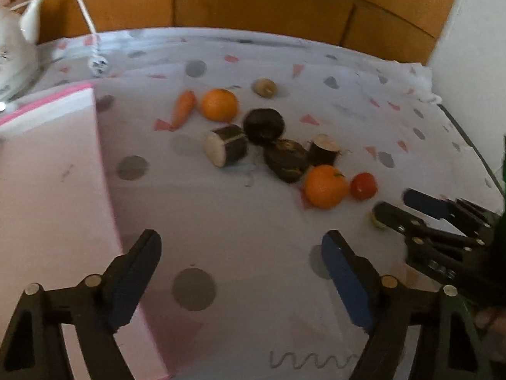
Would the orange @ (325, 189) make it through a 0.016 m-wide passage? (yes/no) No.
Tell me the distance from the viewpoint to the orange @ (325, 189). Tell me briefly. I'd estimate 0.192 m.
